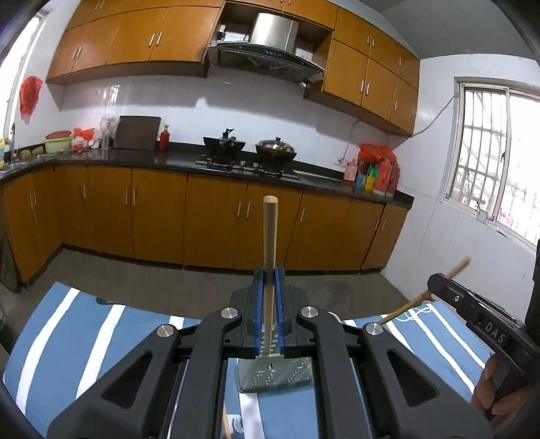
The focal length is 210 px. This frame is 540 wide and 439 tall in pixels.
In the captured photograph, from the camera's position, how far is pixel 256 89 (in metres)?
1.561

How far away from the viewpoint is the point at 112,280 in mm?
1076

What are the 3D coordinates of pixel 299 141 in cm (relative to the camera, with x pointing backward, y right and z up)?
(-181.9, 28.2, 71.4)

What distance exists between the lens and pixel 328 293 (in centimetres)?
153.1

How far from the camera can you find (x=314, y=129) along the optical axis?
5.925 feet

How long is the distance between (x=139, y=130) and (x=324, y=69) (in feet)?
5.251

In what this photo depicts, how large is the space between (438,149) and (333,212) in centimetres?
122.8

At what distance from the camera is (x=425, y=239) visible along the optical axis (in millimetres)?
1491

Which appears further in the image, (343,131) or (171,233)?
(343,131)

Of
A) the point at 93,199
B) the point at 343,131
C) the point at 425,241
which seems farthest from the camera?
the point at 343,131

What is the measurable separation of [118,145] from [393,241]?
2.726m

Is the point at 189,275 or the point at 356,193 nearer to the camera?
the point at 189,275

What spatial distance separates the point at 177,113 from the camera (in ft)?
4.864

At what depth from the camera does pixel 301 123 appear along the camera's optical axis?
5.769 feet

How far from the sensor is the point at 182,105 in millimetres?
1467

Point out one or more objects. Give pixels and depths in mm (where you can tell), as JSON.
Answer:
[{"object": "wooden stick", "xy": [270, 236]}, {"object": "stove", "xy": [243, 167], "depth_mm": 1376}, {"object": "black counter", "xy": [152, 159], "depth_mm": 1193}, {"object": "perforated metal utensil holder", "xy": [275, 375], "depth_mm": 230}]

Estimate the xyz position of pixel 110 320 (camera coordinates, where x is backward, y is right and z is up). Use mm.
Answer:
(-279, -306, -196)

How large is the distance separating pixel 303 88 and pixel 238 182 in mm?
1154
